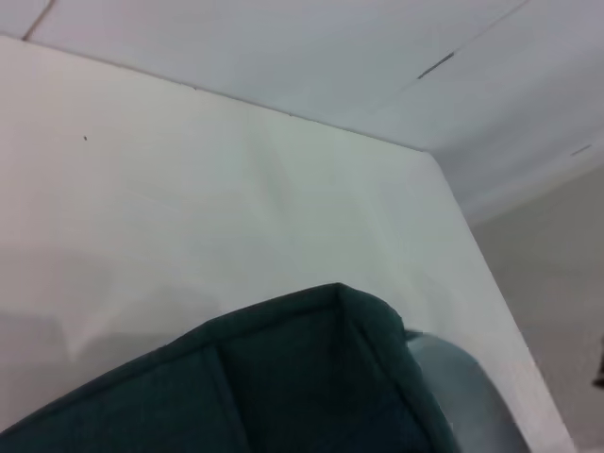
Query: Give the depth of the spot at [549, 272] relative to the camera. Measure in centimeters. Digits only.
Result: 148.1
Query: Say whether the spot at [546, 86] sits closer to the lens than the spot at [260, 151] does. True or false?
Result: False
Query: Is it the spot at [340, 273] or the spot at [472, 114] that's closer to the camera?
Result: spot at [340, 273]
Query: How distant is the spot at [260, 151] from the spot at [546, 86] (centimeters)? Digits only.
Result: 44.7
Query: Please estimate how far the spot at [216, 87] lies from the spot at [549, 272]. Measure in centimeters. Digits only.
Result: 123.3
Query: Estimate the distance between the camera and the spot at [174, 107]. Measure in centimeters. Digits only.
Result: 46.2
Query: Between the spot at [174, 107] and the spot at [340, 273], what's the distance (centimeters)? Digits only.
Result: 21.3
